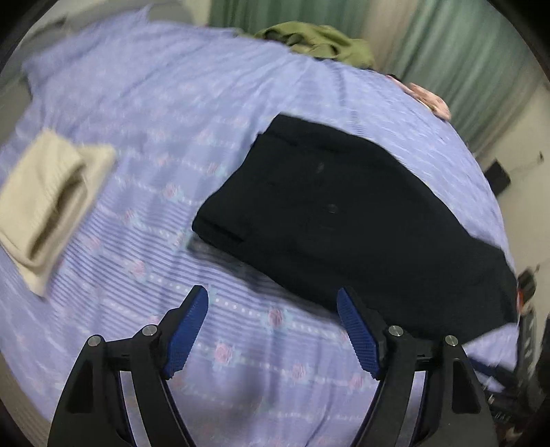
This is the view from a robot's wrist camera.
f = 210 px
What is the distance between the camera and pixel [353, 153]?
28.3 centimetres
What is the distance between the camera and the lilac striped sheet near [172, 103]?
31.4 centimetres
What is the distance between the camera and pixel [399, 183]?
28.6 centimetres
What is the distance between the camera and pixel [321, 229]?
23.4 centimetres
